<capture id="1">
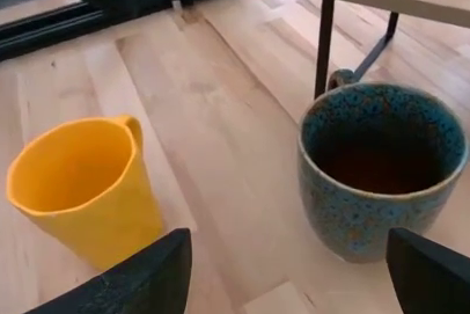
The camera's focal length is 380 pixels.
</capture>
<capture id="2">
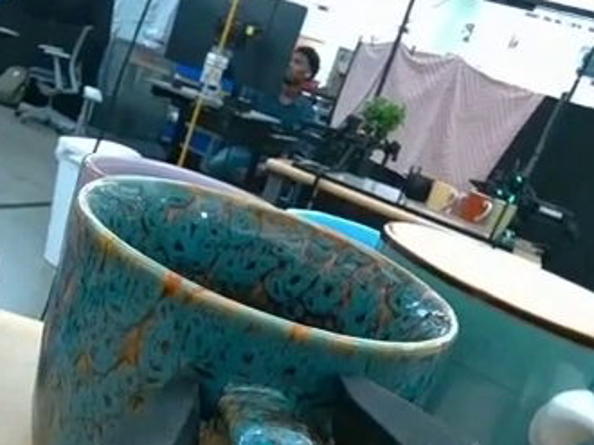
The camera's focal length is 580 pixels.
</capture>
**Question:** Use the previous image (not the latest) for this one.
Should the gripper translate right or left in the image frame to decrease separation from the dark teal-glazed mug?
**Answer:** right

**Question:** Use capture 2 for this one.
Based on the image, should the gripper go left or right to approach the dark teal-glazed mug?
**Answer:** left

